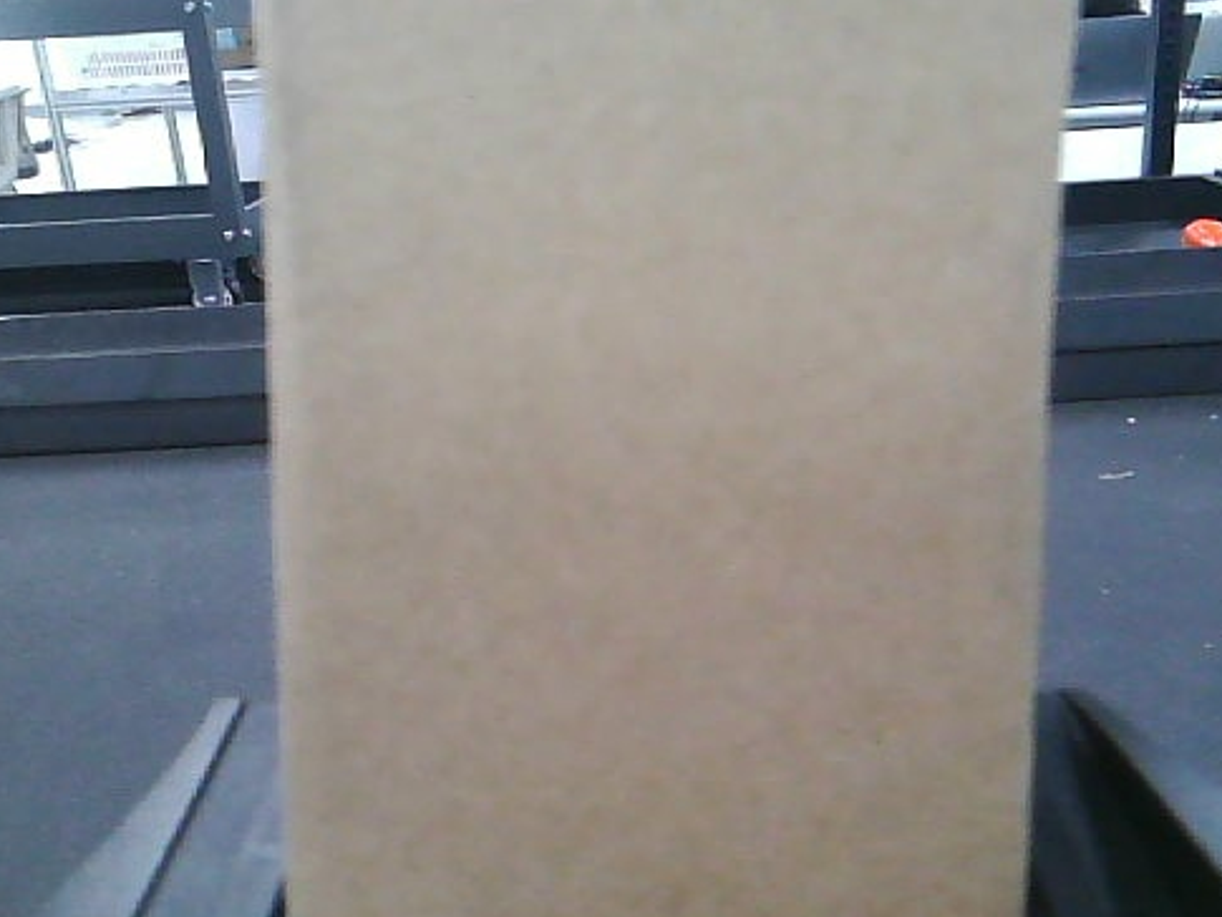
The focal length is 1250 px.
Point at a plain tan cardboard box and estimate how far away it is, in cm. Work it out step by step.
Position in the image: (661, 454)
Endpoints: (273, 478), (1044, 478)
Size in the image = 1044 - 273 = 771 px
Physical size ≈ 5.0 cm
Depth = focal length · physical size / size in the image = 1250 · 5.0 / 771 = 8.1 cm
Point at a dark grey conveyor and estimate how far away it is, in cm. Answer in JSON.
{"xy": [6, 605], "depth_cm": 76.8}
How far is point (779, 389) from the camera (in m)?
0.076
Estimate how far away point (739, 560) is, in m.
0.078
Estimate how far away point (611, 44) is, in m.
0.074
